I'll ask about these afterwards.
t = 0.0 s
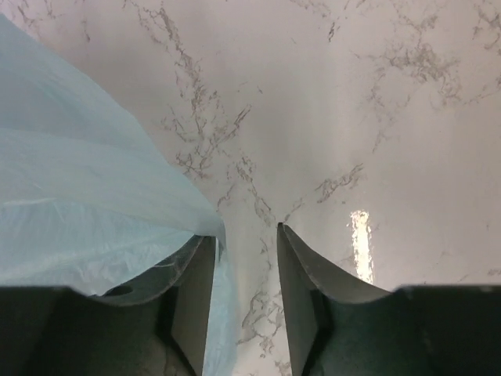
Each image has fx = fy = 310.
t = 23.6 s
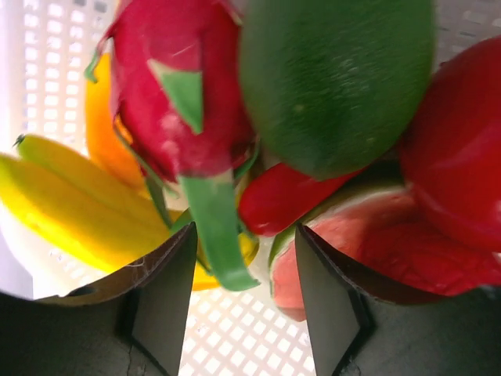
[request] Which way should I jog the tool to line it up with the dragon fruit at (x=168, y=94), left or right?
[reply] Should be left.
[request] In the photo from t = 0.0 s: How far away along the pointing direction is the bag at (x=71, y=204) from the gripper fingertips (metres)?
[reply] Looks like 0.064 meters.
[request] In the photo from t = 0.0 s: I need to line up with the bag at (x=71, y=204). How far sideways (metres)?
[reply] Approximately 0.136 meters left.
